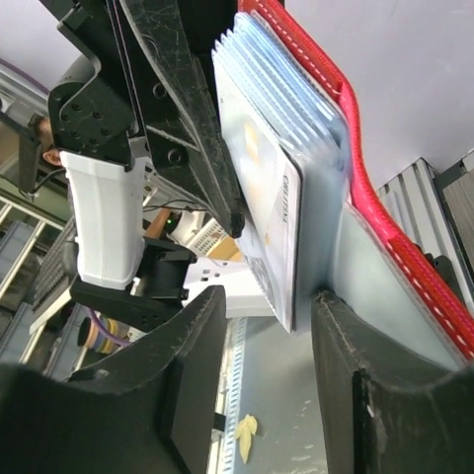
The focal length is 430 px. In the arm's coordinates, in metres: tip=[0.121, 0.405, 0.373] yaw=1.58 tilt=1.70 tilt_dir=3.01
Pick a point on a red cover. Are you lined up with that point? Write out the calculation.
Red cover: at (452, 315)
Going straight down, the gripper lands at: (269, 296)
Gap right in the picture ≈ 0.056 m
Gap up in the picture ≈ -0.044 m
Picture right, in the arm's axes = (cos(yaw), sin(yaw)) = (cos(1.58), sin(1.58)) = (-0.009, 1.000)
Picture up, in the arm's axes = (-sin(yaw), cos(yaw)) = (-1.000, -0.009)
Move = gap right × picture right + gap up × picture up = 0.056 × (-0.009, 1.000) + (-0.044) × (-1.000, -0.009) = (0.043, 0.056) m
New position = tip + move = (0.121, 0.405) + (0.043, 0.056) = (0.164, 0.461) m
Distance to move = √(0.043² + 0.056²) = 0.071 m
Lined up (within 0.02 m)? 0.071 ≥ 0.02, so no
